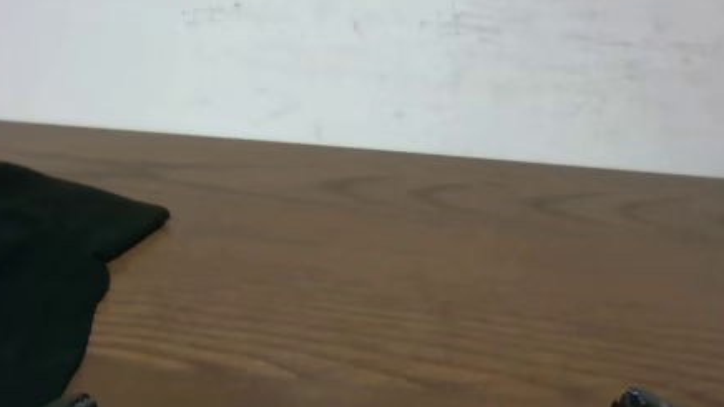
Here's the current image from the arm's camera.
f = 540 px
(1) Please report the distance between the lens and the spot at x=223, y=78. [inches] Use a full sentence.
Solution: The depth of the spot at x=223, y=78 is 23.4 inches.
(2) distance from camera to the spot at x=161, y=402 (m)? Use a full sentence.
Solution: The spot at x=161, y=402 sits 0.294 metres from the camera.
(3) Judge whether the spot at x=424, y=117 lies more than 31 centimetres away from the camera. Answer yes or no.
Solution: yes
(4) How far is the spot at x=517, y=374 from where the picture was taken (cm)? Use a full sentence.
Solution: The depth of the spot at x=517, y=374 is 33.4 centimetres.
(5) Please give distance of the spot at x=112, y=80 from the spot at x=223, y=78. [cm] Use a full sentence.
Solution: In the real scene, the spot at x=112, y=80 and the spot at x=223, y=78 are separated by 12.6 centimetres, point to point.
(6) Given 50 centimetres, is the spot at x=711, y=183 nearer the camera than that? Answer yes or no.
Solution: no
